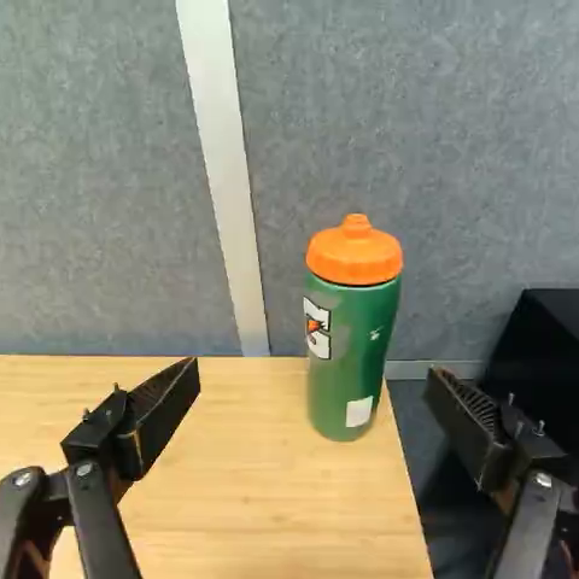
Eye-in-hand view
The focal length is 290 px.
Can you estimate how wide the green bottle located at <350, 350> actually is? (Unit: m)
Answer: 0.068 meters
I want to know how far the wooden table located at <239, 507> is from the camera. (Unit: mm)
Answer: 248 millimeters
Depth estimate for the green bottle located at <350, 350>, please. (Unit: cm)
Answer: 22.1 centimeters
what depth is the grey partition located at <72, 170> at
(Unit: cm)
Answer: 28.9 centimeters
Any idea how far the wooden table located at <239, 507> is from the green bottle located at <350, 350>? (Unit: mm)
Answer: 171 millimeters
